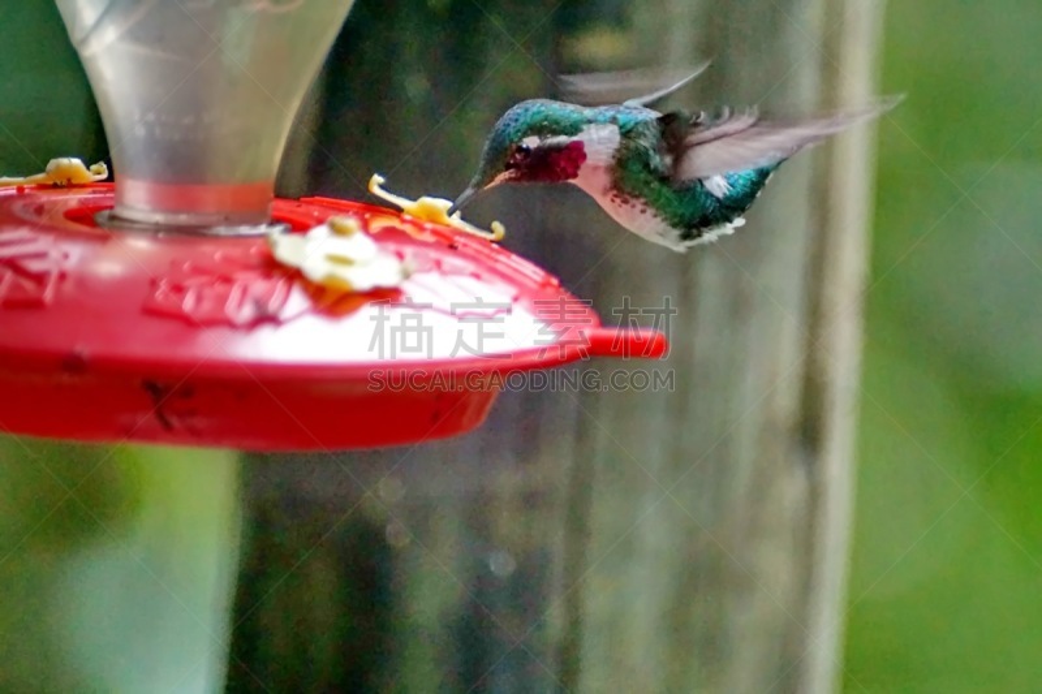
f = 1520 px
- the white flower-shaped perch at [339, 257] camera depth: 274 mm
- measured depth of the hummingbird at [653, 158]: 369 mm
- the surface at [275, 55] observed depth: 315 mm
